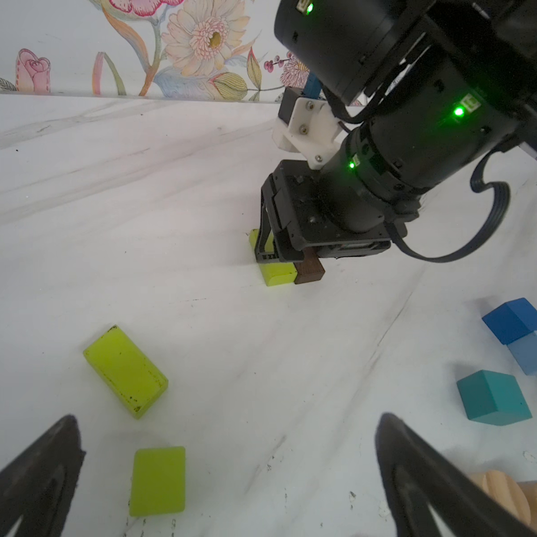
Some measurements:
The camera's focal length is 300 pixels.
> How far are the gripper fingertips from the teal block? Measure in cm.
25.6cm.
